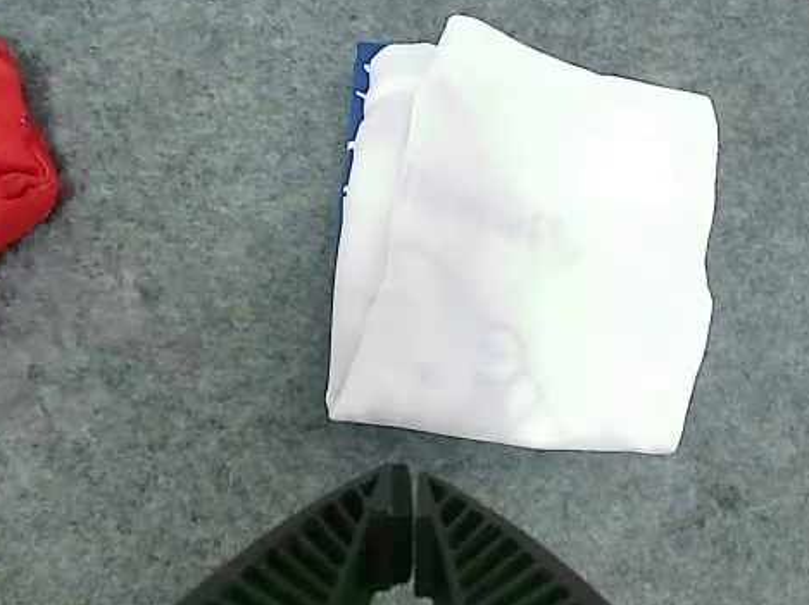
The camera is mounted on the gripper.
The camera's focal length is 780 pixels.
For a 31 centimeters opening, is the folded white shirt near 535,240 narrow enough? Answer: Yes
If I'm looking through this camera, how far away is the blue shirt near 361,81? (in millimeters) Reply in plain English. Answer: The camera sees the blue shirt near 361,81 at a depth of 344 millimeters.
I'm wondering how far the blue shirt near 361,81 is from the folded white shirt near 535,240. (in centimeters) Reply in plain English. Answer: The distance of the folded white shirt near 535,240 from the blue shirt near 361,81 is about 11.3 centimeters.
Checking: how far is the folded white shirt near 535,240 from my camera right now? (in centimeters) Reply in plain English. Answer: The folded white shirt near 535,240 lies at roughly 30.4 centimeters from the camera.
